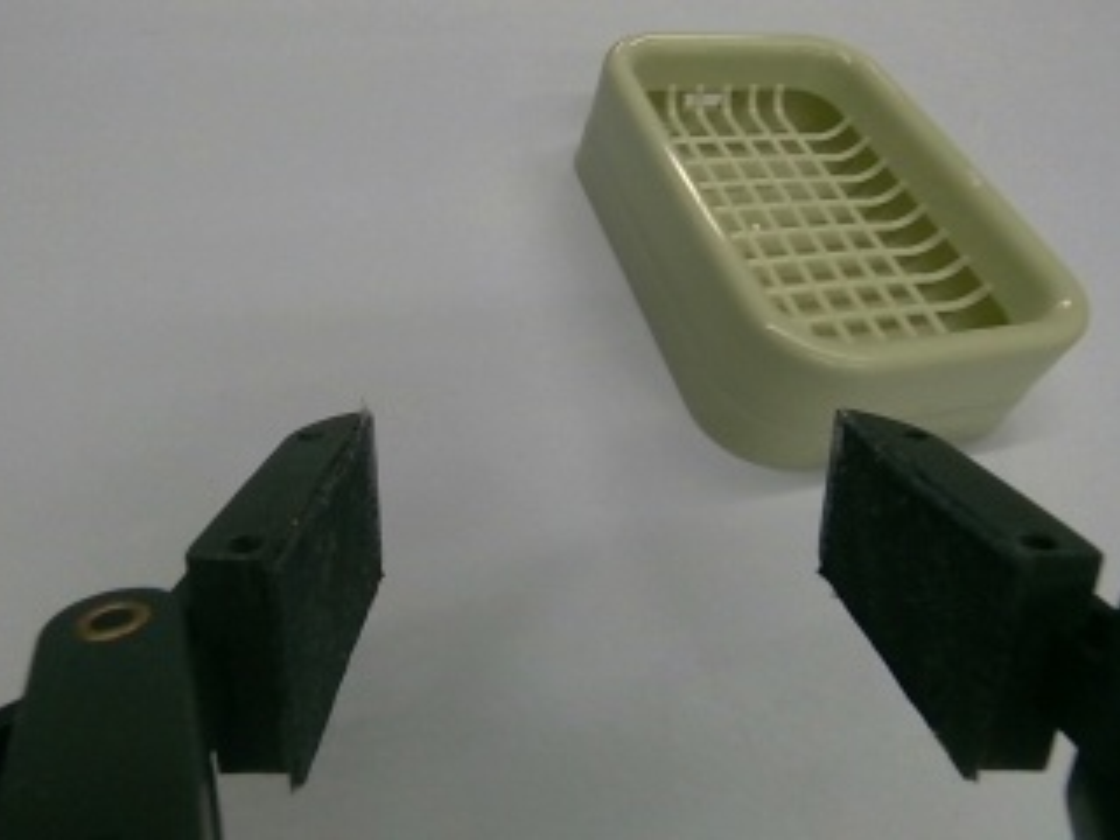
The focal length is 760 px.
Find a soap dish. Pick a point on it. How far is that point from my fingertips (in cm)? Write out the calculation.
Where the fingertips would meet: pixel (590, 470), depth ≈ 11.4 cm
Soap dish: pixel (834, 246), depth ≈ 19.1 cm
Forward = object depth - fingertip depth = 19.1 - 11.4 = 7.7 cm
Right of the fingertips ≈ 6.8 cm
Down from the fingertips ≈ -5.1 cm
Distance = sqrt(forward^2 + right^2 + down^2) = sqrt(7.7^2 + 6.8^2 + (-5.1)^2) = 11.5 cm
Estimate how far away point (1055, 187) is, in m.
0.252
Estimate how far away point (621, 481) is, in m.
0.159
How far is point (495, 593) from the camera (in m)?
0.140
